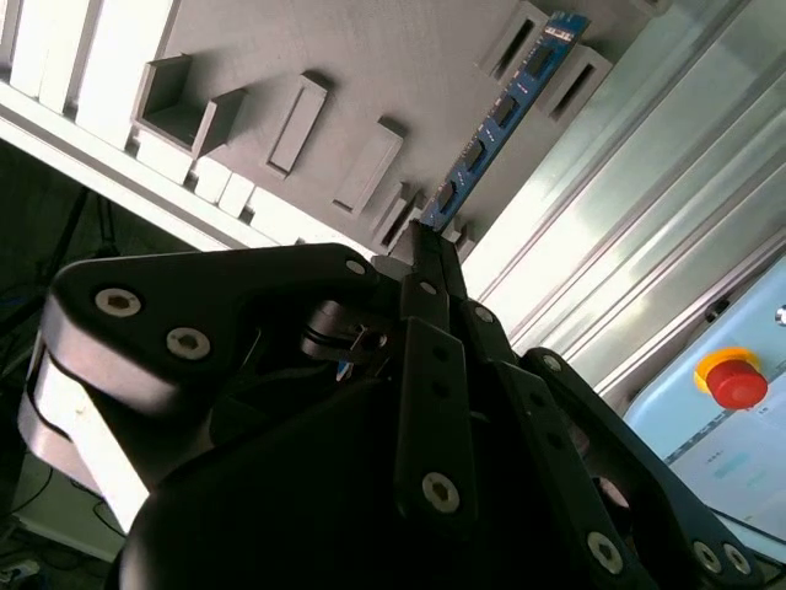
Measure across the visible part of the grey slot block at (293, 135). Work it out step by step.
Actual size: about 5.6 cm
Endpoints: (278, 175), (315, 81)
Size in pixels = sqrt((315 - 278)^2 + (175 - 81)^2) = 101 px
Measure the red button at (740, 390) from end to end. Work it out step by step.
Actual size: about 2.9 cm
Endpoints: (723, 363), (751, 406)
Size in pixels = sqrt((751 - 723)^2 + (406 - 363)^2) = 51 px
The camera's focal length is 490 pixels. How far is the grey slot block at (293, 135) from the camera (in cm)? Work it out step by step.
Depth = focal length * actual size / size in pixels = 490 * 5.6 / 101 = 27.2 cm
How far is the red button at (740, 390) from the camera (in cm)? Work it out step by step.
Depth = focal length * actual size / size in pixels = 490 * 2.9 / 51 = 27.9 cm
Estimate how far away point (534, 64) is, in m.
0.163
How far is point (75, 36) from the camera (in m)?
0.268
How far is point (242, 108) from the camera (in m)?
0.275
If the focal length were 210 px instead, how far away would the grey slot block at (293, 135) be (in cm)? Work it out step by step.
Depth = focal length * actual size / size in pixels = 210 * 5.6 / 101 = 11.6 cm
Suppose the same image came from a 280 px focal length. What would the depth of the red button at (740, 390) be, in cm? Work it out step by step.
Depth = focal length * actual size / size in pixels = 280 * 2.9 / 51 = 15.9 cm
